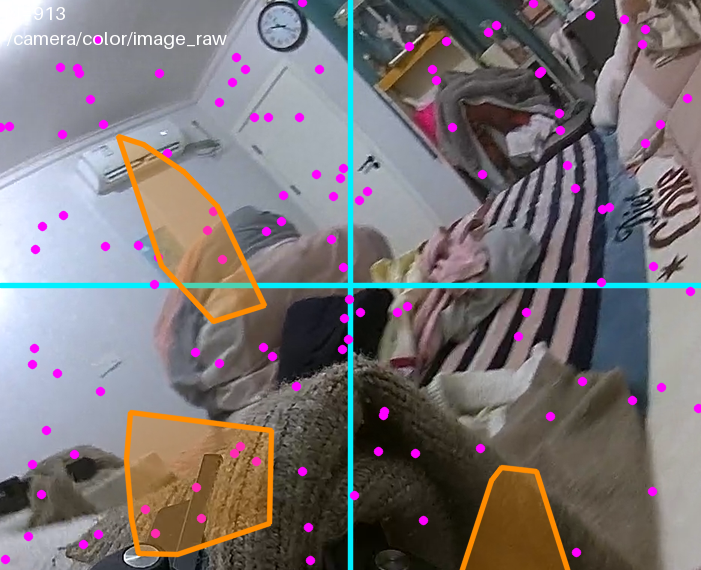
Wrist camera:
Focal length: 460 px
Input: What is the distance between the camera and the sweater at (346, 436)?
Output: 9 cm
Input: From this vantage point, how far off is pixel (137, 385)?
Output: 239 cm
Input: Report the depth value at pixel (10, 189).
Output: 239 cm
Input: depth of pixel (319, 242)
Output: 104 cm
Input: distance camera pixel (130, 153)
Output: 299 cm
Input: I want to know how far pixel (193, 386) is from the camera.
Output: 105 cm
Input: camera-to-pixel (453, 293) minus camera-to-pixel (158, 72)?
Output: -240 cm
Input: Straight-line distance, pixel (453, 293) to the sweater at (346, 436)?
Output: 64 cm
